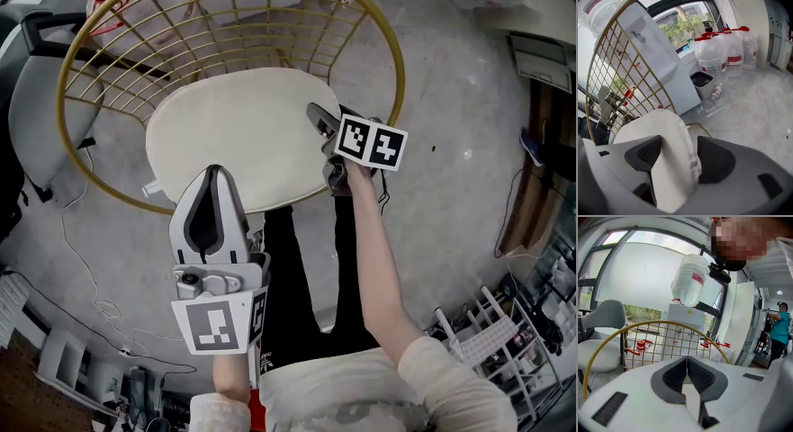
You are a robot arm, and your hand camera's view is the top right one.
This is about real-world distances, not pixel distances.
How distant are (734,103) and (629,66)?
0.811 m

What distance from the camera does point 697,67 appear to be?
26.29 inches

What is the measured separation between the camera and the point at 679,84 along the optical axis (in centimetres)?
40.1

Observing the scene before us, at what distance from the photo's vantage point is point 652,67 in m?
0.266

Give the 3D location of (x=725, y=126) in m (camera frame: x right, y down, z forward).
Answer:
(0.326, 0.158, 0.467)

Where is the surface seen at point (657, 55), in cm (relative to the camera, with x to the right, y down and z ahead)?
(-13.0, -25.3, 23.6)

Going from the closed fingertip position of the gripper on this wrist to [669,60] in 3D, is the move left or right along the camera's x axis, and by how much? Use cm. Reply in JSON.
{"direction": "left", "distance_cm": 5.9}

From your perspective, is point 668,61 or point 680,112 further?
point 680,112

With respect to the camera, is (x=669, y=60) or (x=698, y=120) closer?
(x=669, y=60)

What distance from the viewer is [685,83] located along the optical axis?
40.9 cm

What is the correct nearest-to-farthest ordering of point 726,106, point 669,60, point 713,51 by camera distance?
point 669,60, point 713,51, point 726,106

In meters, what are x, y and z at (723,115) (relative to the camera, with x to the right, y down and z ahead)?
(0.330, 0.068, 0.513)

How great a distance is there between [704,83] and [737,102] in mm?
354

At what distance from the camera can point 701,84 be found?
1.969 feet

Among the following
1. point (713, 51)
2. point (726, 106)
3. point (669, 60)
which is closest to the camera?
point (669, 60)

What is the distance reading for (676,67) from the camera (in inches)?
12.01

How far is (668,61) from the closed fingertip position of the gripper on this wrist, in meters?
0.342

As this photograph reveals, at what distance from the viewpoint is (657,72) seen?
290 millimetres

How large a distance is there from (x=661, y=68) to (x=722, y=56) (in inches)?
20.01

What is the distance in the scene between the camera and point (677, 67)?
31.6cm

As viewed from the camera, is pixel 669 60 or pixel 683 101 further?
pixel 683 101

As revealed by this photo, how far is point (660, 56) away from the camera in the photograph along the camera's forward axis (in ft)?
0.805

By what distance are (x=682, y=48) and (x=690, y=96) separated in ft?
2.497

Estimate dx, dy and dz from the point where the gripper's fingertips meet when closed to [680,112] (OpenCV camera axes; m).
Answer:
(-0.028, 0.001, 0.508)

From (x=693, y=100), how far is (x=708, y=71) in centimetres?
31.7

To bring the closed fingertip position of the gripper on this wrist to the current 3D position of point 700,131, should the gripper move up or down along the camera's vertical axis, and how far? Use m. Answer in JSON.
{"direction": "down", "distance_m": 0.160}

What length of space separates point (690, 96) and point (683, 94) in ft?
0.255
